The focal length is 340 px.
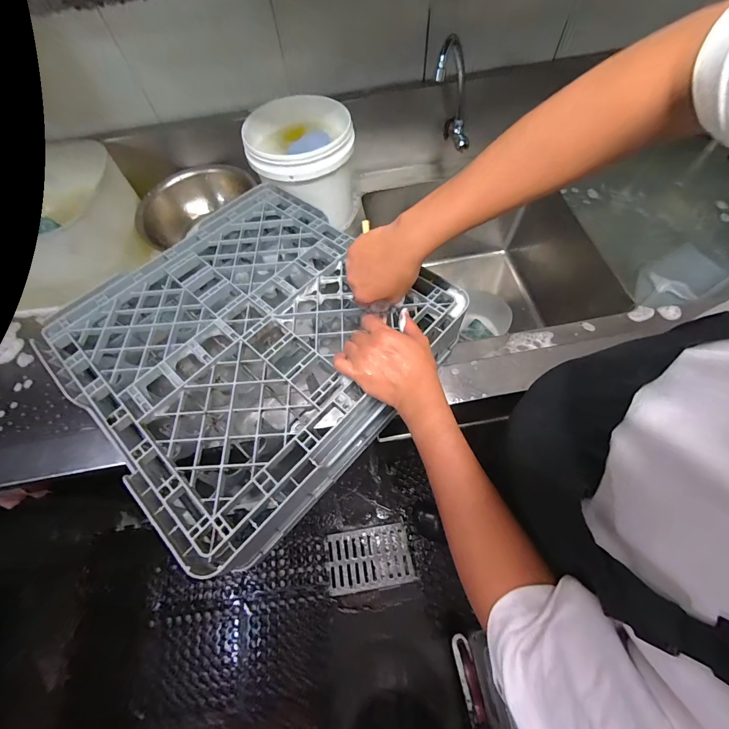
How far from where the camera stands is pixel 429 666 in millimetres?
1278

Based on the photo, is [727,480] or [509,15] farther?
[509,15]

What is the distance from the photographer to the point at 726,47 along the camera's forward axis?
0.212 metres

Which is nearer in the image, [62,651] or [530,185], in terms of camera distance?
[530,185]

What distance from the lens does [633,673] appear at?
0.189 metres

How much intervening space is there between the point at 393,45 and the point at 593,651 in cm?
97.1

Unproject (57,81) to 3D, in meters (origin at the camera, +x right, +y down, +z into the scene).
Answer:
(-0.575, -0.529, 0.637)

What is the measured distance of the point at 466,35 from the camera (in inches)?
26.71

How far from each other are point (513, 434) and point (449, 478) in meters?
0.084

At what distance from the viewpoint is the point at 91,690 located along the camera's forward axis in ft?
3.469

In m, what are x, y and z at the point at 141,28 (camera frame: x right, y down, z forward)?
(-0.398, -0.599, 0.607)

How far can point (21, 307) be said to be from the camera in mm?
727

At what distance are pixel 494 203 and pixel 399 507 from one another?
1212 millimetres

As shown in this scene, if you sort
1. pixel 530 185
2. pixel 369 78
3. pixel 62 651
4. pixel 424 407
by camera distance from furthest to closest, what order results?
1. pixel 62 651
2. pixel 369 78
3. pixel 424 407
4. pixel 530 185

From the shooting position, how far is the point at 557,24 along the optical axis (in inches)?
26.68

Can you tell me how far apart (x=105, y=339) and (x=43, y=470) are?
25.9 centimetres

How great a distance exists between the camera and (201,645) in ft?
3.639

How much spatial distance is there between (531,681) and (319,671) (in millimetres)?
1170

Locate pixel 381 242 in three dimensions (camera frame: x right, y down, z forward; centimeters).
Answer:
(2.1, -14.4, 40.1)

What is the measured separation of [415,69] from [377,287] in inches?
25.54

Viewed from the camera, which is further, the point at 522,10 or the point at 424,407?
the point at 522,10

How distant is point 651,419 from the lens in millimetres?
242

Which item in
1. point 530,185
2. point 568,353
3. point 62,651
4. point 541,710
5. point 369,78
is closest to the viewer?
point 541,710
